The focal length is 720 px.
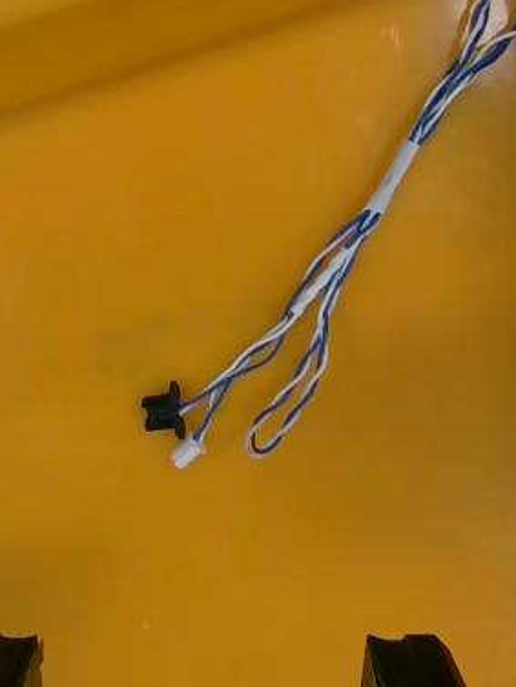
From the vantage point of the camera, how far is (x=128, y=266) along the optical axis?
182 mm

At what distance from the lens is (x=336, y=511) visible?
0.21 m

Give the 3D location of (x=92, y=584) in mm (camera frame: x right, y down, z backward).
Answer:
(-46, 67, -201)

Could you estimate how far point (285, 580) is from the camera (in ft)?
0.69

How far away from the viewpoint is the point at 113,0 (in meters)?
0.12

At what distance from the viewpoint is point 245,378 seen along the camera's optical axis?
19.3 cm

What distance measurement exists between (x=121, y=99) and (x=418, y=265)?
8.7 centimetres

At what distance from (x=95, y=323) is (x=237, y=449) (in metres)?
0.05

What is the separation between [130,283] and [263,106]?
56mm

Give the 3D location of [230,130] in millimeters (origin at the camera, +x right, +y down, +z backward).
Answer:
(-7, -53, -177)

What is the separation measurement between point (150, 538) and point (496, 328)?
0.11 m

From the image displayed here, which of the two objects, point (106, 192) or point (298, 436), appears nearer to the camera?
point (106, 192)

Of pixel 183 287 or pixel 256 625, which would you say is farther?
pixel 256 625

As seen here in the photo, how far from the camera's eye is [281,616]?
0.21m

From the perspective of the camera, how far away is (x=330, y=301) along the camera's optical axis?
0.19 metres

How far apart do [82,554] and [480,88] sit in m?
0.16

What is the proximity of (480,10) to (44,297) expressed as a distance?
13.0 cm

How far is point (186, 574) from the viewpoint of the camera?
20.4 centimetres

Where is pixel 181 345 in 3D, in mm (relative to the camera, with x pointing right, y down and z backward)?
(-20, 0, -188)

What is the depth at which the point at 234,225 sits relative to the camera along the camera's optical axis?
0.601 feet
